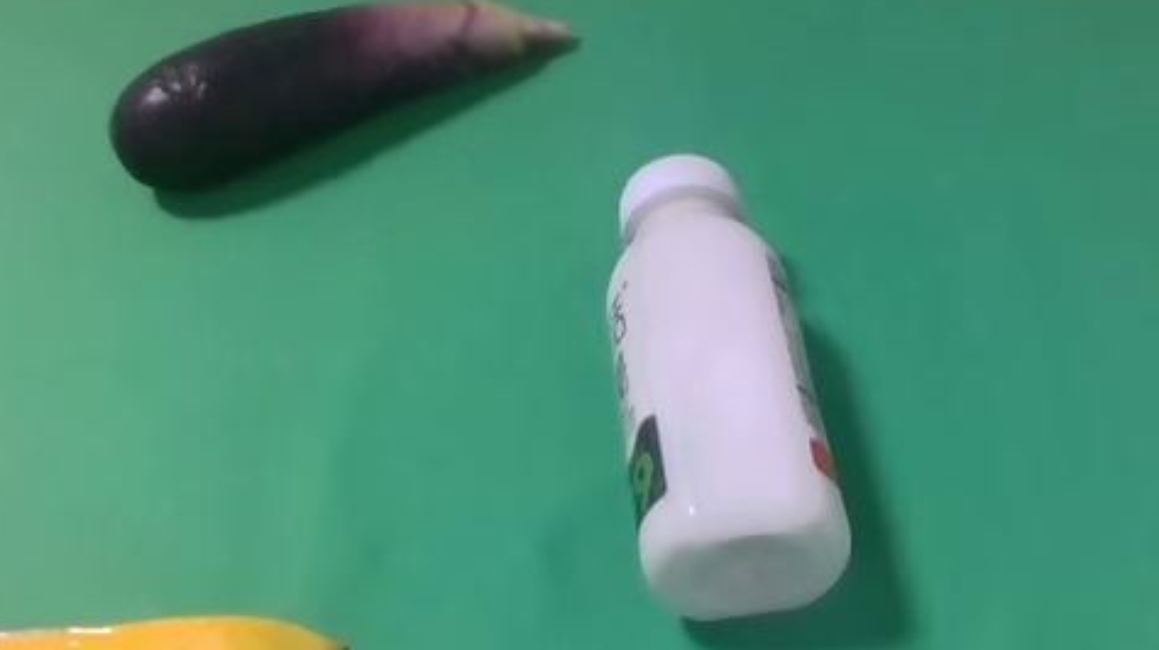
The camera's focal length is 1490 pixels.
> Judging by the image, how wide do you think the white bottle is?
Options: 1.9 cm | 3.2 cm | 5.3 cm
5.3 cm
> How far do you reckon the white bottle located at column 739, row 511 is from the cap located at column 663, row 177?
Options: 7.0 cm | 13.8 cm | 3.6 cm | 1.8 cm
13.8 cm
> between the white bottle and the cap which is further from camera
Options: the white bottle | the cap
the cap
